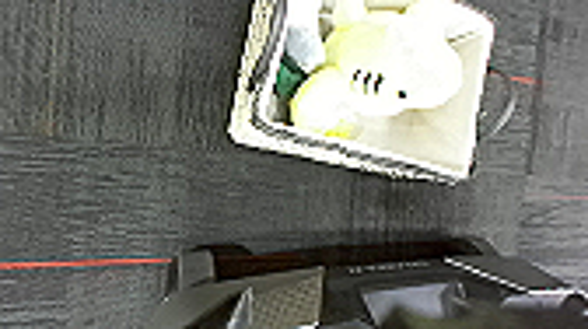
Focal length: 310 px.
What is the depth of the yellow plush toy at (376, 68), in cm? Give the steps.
Actual size ≈ 19.2 cm
Edge pixels: (320, 68), (460, 68)
Apparent size = 460 - 320 = 140 px
Distance = focal length * actual size / apparent size = 310 * 19.2 / 140 = 42.5 cm
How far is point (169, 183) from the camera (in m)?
0.521
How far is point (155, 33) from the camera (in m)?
0.497
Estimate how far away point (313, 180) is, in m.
0.620
